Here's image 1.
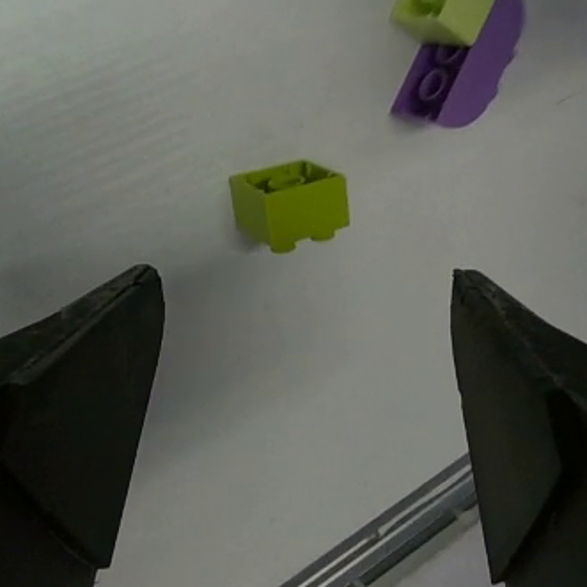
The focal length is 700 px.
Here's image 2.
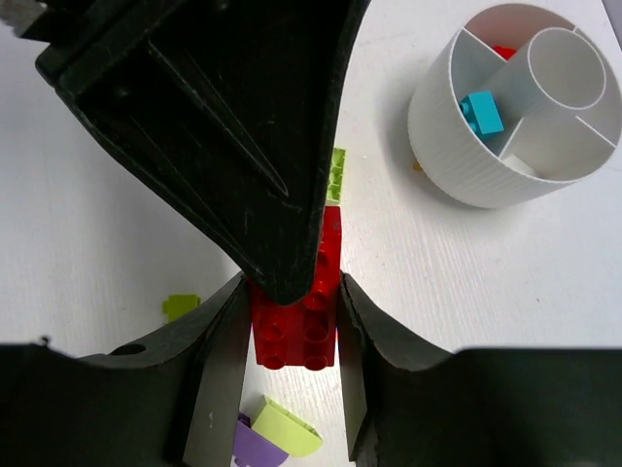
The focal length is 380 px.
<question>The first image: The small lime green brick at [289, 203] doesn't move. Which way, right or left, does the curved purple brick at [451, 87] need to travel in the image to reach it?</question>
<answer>left</answer>
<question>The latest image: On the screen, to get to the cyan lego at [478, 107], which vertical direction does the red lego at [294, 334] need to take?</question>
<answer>up</answer>
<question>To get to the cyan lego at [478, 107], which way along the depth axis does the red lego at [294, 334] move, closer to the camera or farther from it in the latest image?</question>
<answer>farther</answer>
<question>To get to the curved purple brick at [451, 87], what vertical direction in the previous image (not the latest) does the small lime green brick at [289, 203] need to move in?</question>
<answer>up</answer>
